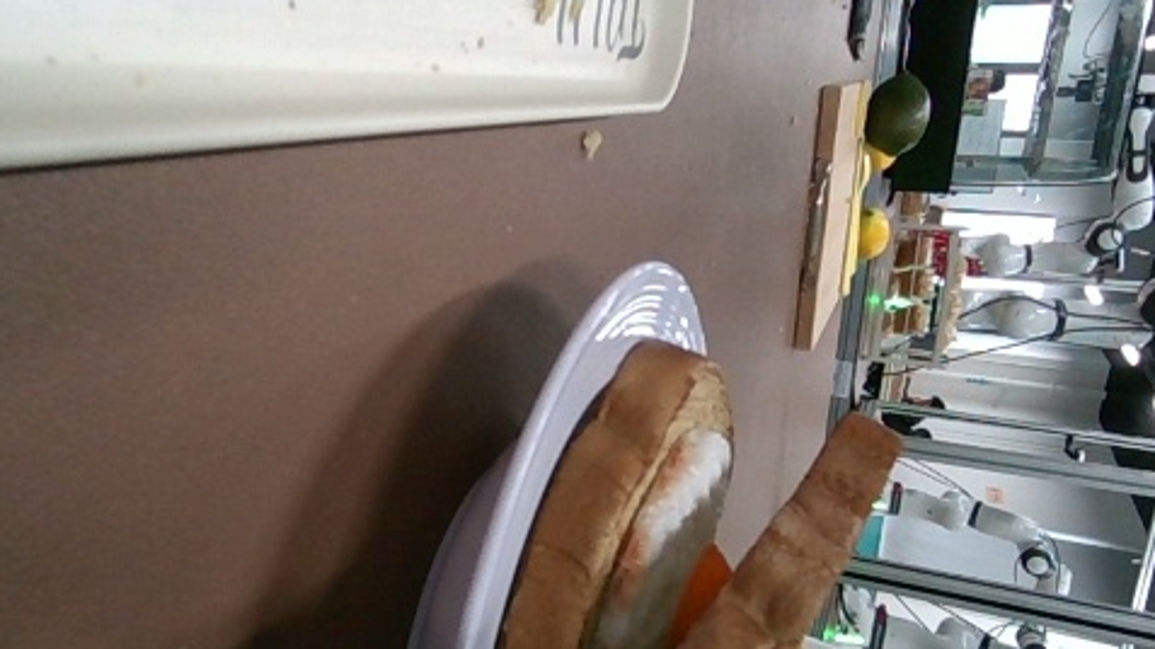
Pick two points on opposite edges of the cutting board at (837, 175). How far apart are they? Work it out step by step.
Real size ≈ 24.1 cm
Edge pixels: (818, 341), (848, 84)
Apparent size = sqrt((848 - 818)^2 + (341 - 84)^2) = 259 px
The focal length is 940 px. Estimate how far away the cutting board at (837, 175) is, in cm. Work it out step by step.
Depth = focal length * real size / apparent size = 940 * 24.1 / 259 = 87.5 cm
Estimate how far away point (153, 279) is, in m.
0.129
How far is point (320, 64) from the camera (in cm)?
15.3
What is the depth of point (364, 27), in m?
0.163
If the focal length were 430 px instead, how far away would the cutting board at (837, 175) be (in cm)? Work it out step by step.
Depth = focal length * real size / apparent size = 430 * 24.1 / 259 = 40.0 cm
